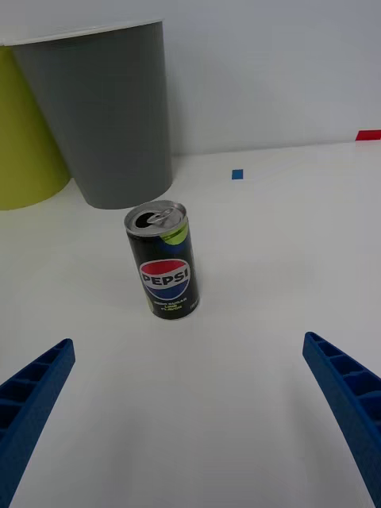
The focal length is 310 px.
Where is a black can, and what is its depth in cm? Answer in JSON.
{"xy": [164, 259], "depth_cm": 25.1}
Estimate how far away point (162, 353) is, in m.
0.271
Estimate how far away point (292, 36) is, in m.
0.483
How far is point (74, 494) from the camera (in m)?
0.196
